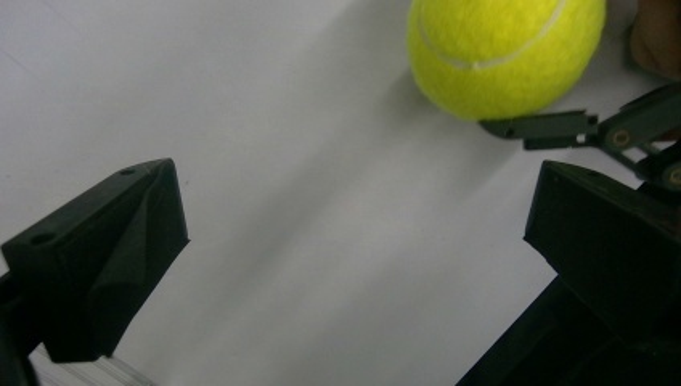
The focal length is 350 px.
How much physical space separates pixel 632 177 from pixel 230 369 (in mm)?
257

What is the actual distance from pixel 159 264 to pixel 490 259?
181mm

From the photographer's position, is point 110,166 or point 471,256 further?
point 471,256

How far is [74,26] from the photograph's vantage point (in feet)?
0.53

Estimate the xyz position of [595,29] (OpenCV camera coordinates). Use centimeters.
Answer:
(8.3, -5.3, 11.3)

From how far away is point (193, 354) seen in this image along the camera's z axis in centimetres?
18.7

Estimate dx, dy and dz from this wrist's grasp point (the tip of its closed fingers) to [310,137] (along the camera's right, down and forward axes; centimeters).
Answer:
(-2.0, -2.4, 7.5)

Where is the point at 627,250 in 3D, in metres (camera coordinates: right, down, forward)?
(0.054, 0.011, 0.066)

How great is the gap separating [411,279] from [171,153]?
0.14 metres

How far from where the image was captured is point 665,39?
162 mm

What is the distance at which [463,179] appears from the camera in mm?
196

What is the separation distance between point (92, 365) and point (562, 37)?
0.25m

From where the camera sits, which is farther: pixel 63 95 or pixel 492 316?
pixel 492 316

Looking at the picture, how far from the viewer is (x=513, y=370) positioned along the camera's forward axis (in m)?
0.21

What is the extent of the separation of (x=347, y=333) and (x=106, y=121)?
16.7 centimetres

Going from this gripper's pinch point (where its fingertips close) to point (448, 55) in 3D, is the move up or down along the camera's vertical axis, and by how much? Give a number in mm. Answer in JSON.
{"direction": "up", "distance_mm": 41}

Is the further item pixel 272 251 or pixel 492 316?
pixel 492 316

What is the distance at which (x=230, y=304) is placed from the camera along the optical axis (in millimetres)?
187

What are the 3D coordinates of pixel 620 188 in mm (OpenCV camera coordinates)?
(60, -1, 74)

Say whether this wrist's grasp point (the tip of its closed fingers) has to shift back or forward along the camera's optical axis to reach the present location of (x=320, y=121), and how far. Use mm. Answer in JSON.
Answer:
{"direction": "forward", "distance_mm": 74}

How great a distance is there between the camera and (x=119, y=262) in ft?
0.21

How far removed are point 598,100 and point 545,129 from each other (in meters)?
0.11

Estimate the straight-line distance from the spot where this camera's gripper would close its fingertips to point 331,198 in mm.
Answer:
81

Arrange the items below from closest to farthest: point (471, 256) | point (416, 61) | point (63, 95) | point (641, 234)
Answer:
1. point (641, 234)
2. point (416, 61)
3. point (63, 95)
4. point (471, 256)

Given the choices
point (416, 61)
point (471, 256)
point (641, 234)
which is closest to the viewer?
point (641, 234)

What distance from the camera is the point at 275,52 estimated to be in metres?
0.17

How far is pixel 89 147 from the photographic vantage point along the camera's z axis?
169 mm
